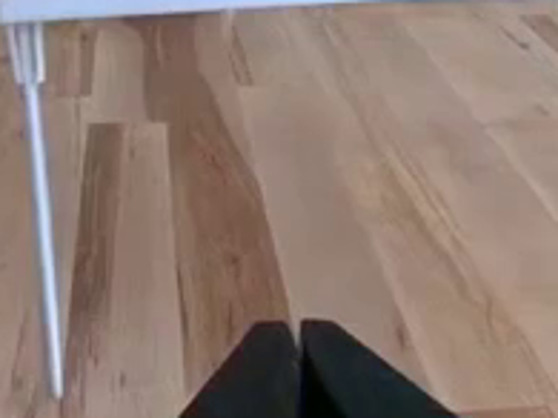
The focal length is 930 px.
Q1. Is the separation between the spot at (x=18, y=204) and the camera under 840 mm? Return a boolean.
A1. true

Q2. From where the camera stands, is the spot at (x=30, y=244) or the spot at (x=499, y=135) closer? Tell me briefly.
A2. The spot at (x=30, y=244), it seems.

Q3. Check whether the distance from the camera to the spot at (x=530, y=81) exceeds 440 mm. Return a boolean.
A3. true

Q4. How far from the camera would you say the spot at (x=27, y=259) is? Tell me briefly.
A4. Roughly 401 mm from the viewpoint.

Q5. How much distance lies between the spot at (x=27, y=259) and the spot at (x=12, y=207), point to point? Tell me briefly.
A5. About 49 mm apart.

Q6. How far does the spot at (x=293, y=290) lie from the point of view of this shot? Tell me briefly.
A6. Maybe 389 mm.

